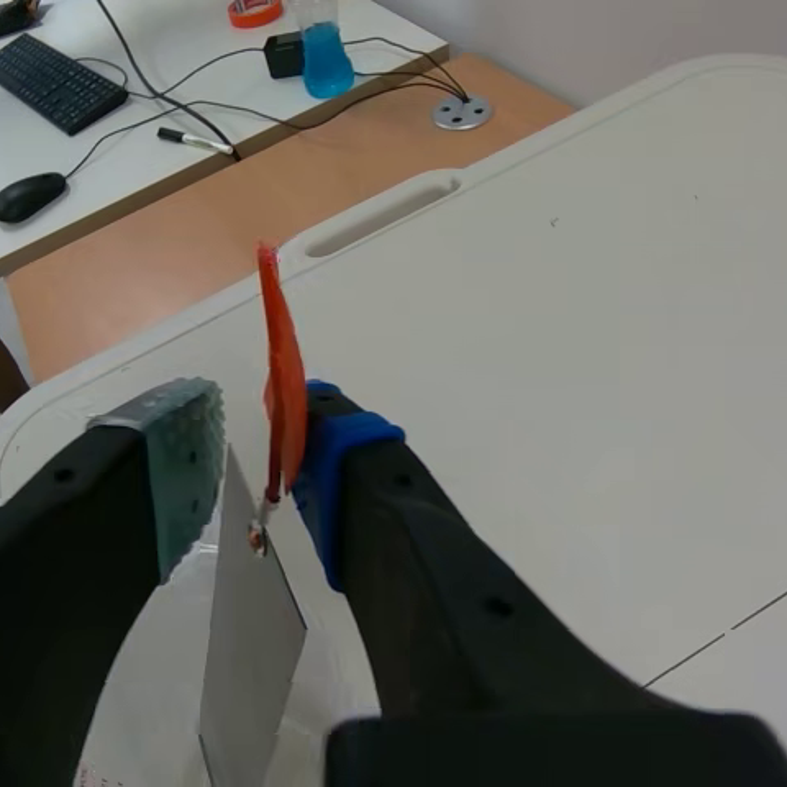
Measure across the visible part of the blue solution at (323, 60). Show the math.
Actual size ≈ 5.6 cm
Endpoints: (304, 67), (345, 53)
Size in the image = √((345 - 304)² + (67 - 53)²) = 43 px
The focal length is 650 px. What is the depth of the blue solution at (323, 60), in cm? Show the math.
Distance = focal length · actual size / size in the image = 650 · 5.6 / 43 = 84.7 cm
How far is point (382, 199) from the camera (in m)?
0.40
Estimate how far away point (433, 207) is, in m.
0.37
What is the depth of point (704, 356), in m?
0.28
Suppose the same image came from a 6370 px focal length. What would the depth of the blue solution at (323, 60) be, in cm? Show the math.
Distance = focal length · actual size / size in the image = 6370 · 5.6 / 43 = 829.6 cm
